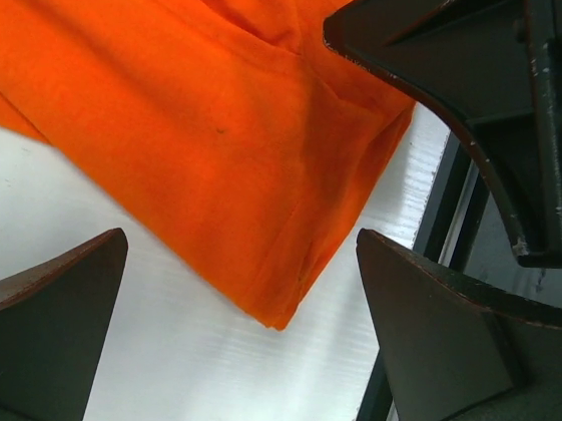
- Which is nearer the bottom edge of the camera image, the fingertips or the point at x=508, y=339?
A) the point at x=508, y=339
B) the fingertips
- A
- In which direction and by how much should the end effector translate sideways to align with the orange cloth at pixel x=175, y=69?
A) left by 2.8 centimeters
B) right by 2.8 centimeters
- A
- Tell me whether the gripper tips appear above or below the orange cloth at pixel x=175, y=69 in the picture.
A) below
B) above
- A
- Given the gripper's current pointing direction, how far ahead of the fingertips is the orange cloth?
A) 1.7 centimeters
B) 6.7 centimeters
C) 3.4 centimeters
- B
